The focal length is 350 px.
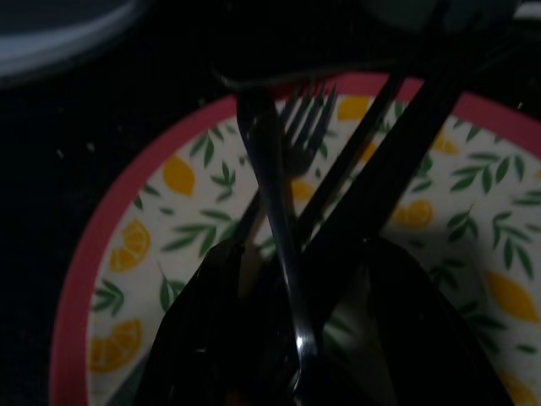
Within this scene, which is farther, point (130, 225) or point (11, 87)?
point (11, 87)

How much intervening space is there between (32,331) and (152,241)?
0.05 metres

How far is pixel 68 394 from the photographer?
0.325 ft

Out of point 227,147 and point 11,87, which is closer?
point 227,147

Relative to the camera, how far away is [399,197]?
0.14 meters

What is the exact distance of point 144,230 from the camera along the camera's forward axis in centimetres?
13.1

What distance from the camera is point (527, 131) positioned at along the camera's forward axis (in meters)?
0.15

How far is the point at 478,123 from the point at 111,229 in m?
0.17

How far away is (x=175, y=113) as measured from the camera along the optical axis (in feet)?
0.61

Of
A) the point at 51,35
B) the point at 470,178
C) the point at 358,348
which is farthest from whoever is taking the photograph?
the point at 51,35

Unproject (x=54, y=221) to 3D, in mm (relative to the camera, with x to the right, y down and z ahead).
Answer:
(-94, 8, 145)

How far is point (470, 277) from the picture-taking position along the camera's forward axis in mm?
122

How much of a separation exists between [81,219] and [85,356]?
6.2 cm

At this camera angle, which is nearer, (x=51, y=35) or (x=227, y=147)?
(x=227, y=147)

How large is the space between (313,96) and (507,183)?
0.10 meters

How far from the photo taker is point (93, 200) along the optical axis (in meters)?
0.15

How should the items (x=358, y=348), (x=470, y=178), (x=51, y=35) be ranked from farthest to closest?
(x=51, y=35) → (x=470, y=178) → (x=358, y=348)

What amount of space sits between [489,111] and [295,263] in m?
0.12

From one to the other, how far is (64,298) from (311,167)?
0.344ft

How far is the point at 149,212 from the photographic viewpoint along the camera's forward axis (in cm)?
13.5

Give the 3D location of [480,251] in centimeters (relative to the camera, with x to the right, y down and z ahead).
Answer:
(7.7, 1.8, 12.7)

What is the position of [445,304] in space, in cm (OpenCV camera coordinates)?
(3.9, 2.3, 7.8)

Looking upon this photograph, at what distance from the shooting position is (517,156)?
0.15 meters
